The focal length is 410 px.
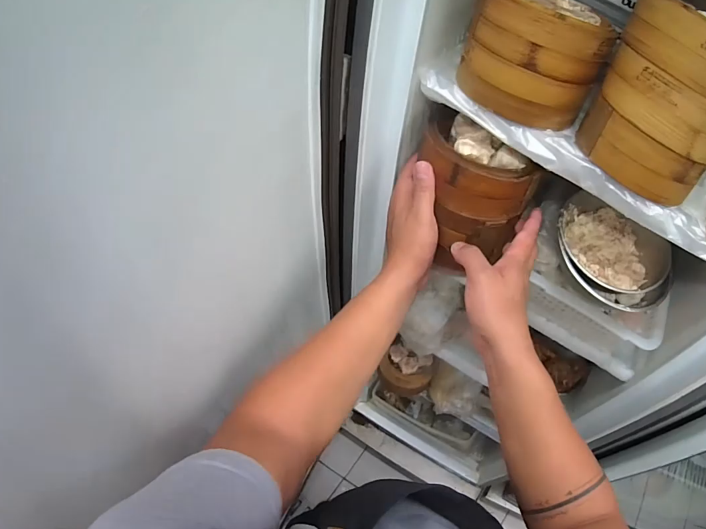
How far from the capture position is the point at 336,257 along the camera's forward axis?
0.622 meters

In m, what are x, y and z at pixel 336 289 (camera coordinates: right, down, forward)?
(-0.028, 0.041, 0.684)

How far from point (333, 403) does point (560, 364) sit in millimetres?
484

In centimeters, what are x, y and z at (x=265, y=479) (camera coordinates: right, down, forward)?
(-7.3, 15.8, 27.3)

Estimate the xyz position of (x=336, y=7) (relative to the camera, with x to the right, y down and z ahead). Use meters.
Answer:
(-0.025, -0.225, 0.312)

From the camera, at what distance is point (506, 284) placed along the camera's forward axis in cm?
36.3

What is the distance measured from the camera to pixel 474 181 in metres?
0.398

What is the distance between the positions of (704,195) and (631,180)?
4.55 inches

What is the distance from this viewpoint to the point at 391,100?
42.1 cm

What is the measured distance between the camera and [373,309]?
0.431m

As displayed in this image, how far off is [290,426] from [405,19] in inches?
16.01

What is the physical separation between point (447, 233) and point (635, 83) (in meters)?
0.274

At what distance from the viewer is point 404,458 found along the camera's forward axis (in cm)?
129.1

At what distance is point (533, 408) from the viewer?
34.2 cm

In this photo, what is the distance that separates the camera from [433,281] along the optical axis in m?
0.668

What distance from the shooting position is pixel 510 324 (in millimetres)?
356
